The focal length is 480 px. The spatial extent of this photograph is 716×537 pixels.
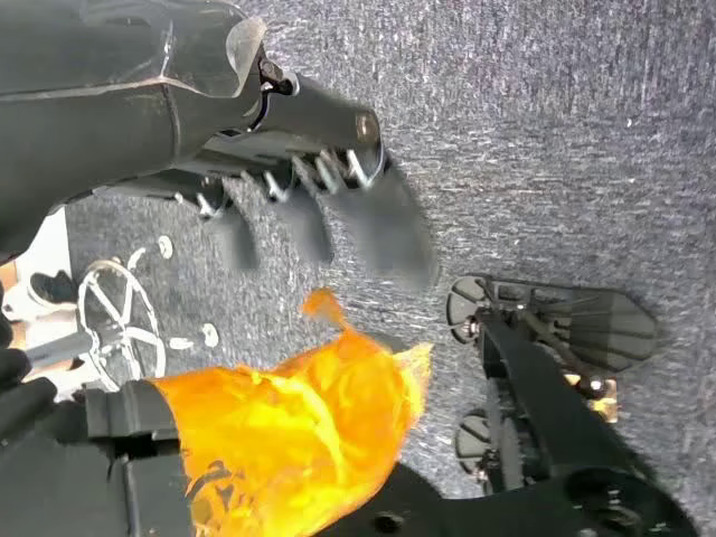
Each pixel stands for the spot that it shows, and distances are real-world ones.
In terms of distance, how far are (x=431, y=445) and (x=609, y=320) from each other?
32.4 centimetres

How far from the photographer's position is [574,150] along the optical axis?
557mm

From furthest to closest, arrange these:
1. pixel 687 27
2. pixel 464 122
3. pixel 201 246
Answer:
1. pixel 201 246
2. pixel 464 122
3. pixel 687 27

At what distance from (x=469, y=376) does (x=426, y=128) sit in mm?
344

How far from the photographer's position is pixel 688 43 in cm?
48.6

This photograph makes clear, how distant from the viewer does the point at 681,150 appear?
504mm

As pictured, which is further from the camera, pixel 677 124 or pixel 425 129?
pixel 425 129

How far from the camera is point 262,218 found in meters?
0.85

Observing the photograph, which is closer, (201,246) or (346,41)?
(346,41)

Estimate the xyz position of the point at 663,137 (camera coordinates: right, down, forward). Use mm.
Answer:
(314, -135, 510)

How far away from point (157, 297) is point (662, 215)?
3.132 ft

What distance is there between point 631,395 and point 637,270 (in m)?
0.15

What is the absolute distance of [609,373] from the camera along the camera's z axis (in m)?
0.56

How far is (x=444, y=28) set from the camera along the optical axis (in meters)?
0.61

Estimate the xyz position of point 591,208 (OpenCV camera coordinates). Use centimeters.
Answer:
(26.4, -6.8, 55.9)

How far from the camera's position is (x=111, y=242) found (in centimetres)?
113.1

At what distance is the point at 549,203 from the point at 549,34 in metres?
0.19

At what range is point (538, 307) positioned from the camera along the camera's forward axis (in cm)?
58.7

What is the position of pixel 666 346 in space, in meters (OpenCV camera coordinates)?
(0.337, 0.085, 0.541)

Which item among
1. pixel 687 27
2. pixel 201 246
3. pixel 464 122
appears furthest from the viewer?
pixel 201 246

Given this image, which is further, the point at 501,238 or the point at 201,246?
the point at 201,246

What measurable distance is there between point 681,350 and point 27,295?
1.28 metres

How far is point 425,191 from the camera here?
665mm
